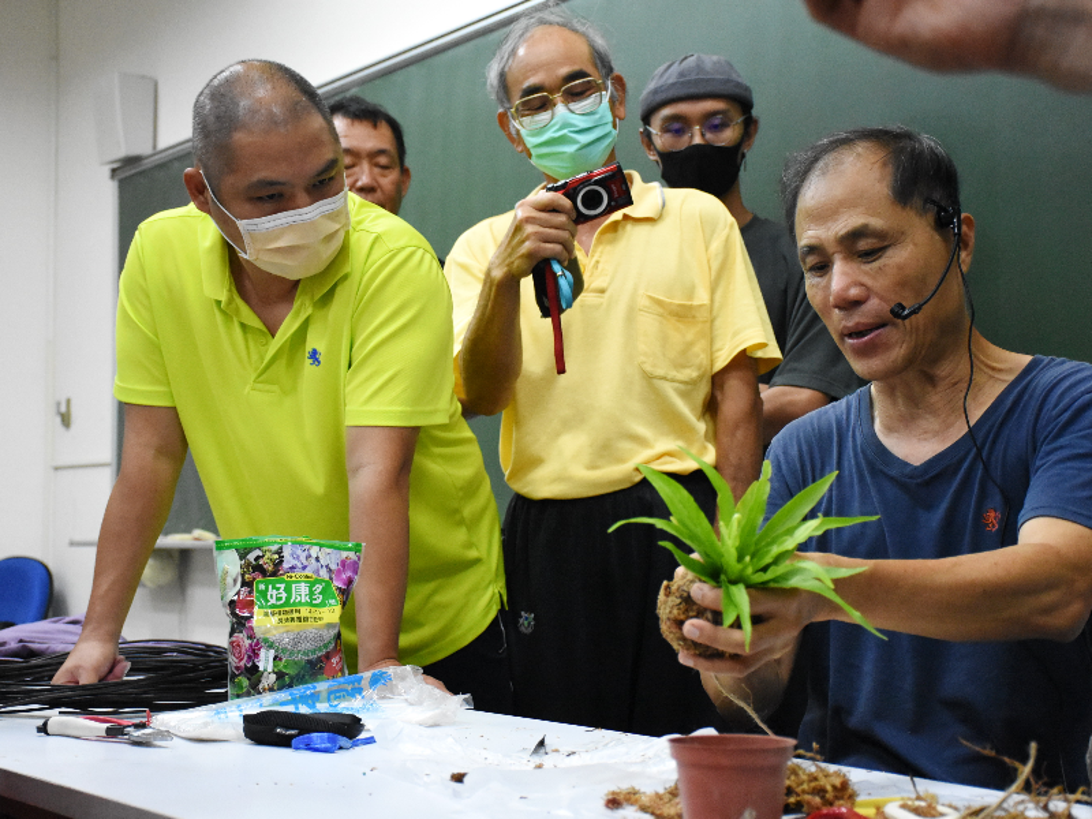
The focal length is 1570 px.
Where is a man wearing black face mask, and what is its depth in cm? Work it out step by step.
Pixel: (711, 164)
Edges: (673, 60), (818, 407)
Apparent size = √((818 − 673)² + (407 − 60)²) = 376 px
Physical size ≈ 66.4 cm
Depth = focal length × physical size ÷ apparent size = 1570 × 66.4 ÷ 376 = 277.3 cm
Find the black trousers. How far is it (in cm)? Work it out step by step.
Pixel: (597, 613)
Edges: (572, 501), (624, 730)
Apparent size = √((624 − 572)² + (730 − 501)²) = 235 px
Physical size ≈ 37.1 cm
Depth = focal length × physical size ÷ apparent size = 1570 × 37.1 ÷ 235 = 247.9 cm
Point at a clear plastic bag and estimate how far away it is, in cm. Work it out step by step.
Pixel: (326, 696)
Edges: (152, 721), (468, 696)
Apparent size = √((468 − 152)² + (721 − 696)²) = 317 px
Physical size ≈ 39.0 cm
Depth = focal length × physical size ÷ apparent size = 1570 × 39.0 ÷ 317 = 193.2 cm
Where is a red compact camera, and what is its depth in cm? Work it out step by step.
Pixel: (588, 206)
Edges: (556, 367), (613, 163)
Apparent size = √((613 − 556)² + (367 − 163)²) = 212 px
Physical size ≈ 32.6 cm
Depth = focal length × physical size ÷ apparent size = 1570 × 32.6 ÷ 212 = 241.4 cm
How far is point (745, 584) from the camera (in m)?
1.607
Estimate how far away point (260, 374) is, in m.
2.249
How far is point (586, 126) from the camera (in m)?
2.598
